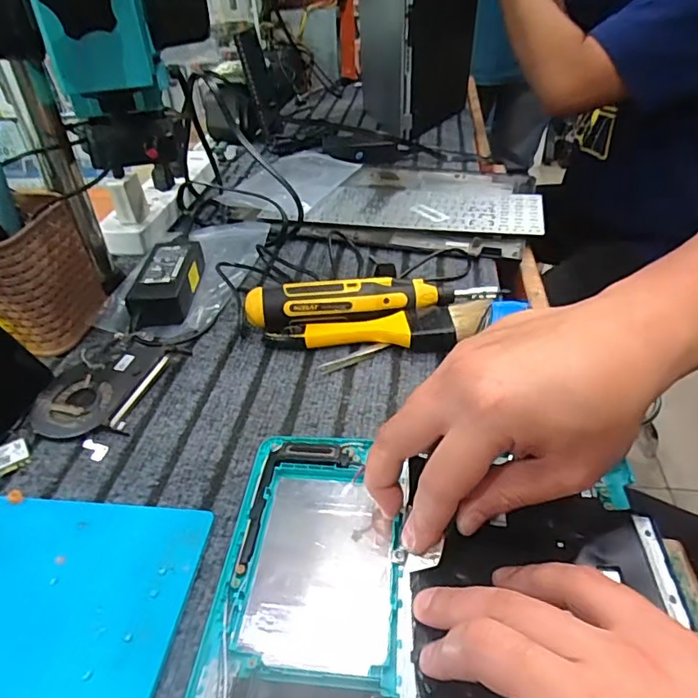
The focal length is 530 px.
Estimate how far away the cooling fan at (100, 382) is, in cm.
40.0
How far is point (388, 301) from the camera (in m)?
0.44
